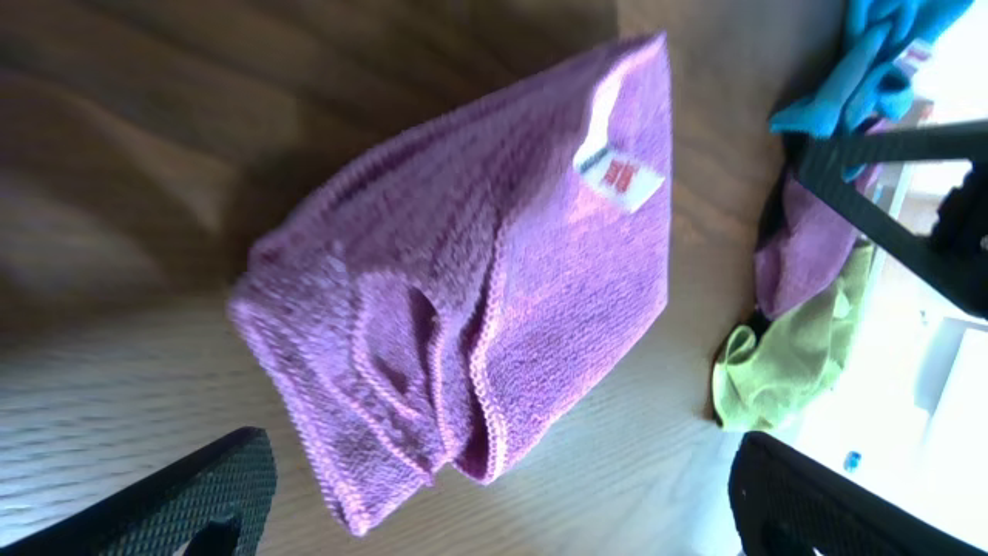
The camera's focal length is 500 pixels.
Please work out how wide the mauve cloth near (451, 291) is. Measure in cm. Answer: The mauve cloth near (451, 291) has a width of 10.0 cm.
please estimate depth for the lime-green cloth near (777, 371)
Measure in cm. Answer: In camera coordinates, the lime-green cloth near (777, 371) has a depth of 42.0 cm.
